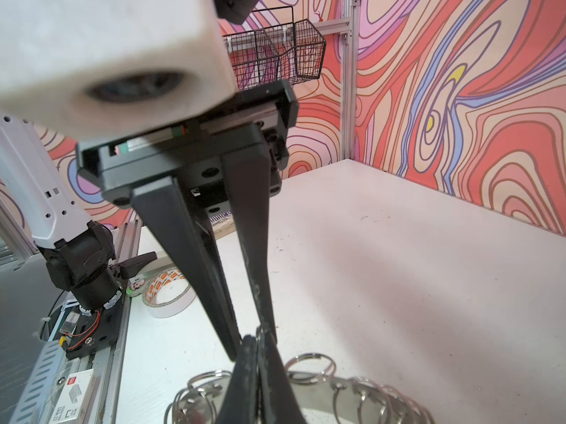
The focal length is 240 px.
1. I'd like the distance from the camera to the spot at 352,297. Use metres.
About 0.379 metres from the camera.
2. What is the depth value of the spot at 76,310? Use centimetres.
I'd say 37.2 centimetres.
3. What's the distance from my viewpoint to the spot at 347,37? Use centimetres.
The depth is 72.8 centimetres.
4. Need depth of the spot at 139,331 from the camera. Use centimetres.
35.2 centimetres.
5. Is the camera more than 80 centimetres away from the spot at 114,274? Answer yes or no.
No
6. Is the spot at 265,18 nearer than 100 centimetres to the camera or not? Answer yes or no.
Yes
